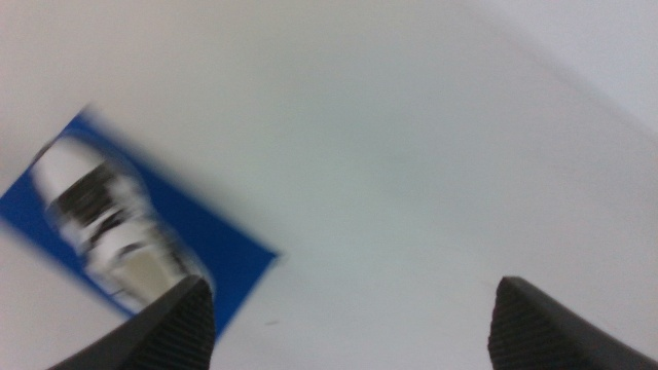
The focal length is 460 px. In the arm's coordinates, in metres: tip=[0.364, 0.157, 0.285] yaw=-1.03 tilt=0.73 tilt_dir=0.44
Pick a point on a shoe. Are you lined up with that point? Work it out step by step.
Shoe: pixel (108, 222)
Where the gripper would land if lowered straight down: (307, 346)
Offset right in the picture ≈ -0.133 m
Offset up in the picture ≈ 0.072 m
Picture right, in the arm's axes = (cos(yaw), sin(yaw)) = (cos(-1.03), sin(-1.03)) = (0.515, -0.857)
Picture up, in the arm's axes = (-sin(yaw), cos(yaw)) = (0.857, 0.515)
Move = offset right × picture right + offset up × picture up = -0.133 × (0.515, -0.857) + 0.072 × (0.857, 0.515) = (-0.007, 0.151) m
Goal = tip + move = (0.364, 0.157) + (-0.007, 0.151) = (0.357, 0.308) m
Length of the move = √((-0.007)² + 0.151²) = 0.151 m
Lined up (within 0.02 m)? 0.151 ≥ 0.02, so no
